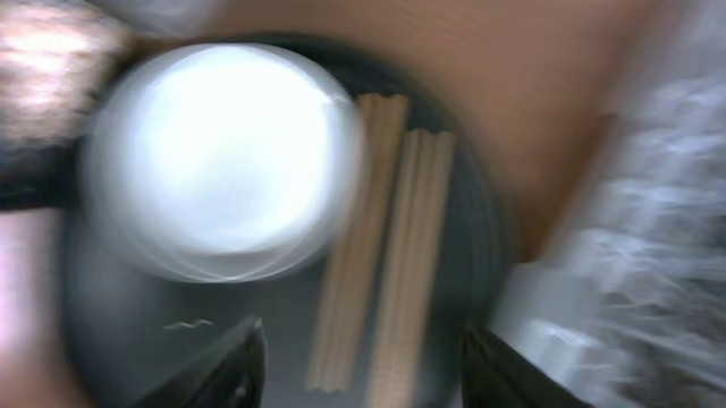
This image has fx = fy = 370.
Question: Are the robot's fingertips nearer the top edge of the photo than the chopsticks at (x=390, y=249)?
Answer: no

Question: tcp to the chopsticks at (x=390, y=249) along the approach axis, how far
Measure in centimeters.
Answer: 18.9cm

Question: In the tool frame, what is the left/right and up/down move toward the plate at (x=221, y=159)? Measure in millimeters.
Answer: 117mm to the left; 23mm down

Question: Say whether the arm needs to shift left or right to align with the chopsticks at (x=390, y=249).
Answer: right

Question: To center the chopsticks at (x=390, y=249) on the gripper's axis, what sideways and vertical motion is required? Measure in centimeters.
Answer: 2.4cm to the right; 9.1cm down

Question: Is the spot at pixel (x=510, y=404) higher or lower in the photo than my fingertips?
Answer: lower

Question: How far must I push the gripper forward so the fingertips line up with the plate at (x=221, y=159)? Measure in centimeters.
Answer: 22.1cm

